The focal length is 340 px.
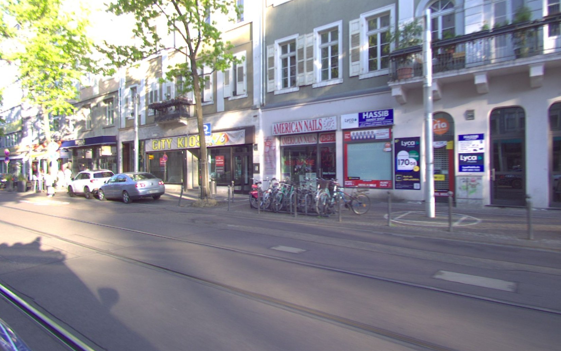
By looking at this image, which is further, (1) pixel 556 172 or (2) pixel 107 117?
(2) pixel 107 117

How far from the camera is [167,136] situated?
22.4m

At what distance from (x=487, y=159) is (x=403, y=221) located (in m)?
4.55

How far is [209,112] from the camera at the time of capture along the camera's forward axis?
791 inches

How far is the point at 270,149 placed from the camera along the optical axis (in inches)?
680

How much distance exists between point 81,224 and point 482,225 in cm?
1086

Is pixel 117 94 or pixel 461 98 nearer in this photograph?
pixel 461 98

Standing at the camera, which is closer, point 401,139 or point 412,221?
point 412,221

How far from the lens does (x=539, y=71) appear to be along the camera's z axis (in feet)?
32.7

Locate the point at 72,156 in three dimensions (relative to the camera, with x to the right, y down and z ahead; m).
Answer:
(-19.99, -1.73, 32.06)

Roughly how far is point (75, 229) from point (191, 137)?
12486mm

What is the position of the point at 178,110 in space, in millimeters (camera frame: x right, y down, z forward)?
(-6269, -3917, 20677)

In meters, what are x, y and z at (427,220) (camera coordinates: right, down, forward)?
(4.12, 1.23, 9.61)

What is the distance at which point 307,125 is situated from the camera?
1567 centimetres

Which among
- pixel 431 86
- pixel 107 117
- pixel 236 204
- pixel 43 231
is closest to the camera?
pixel 43 231

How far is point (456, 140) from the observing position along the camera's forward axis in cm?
1210

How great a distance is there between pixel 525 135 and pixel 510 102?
1.17 meters

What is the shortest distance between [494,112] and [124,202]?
15990 mm

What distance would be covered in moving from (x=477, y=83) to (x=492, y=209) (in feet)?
13.3

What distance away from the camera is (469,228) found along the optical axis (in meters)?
8.33

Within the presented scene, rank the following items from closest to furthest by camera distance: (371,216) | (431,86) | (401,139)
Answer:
(371,216), (431,86), (401,139)

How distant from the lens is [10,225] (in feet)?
31.5

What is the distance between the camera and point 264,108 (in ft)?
57.2
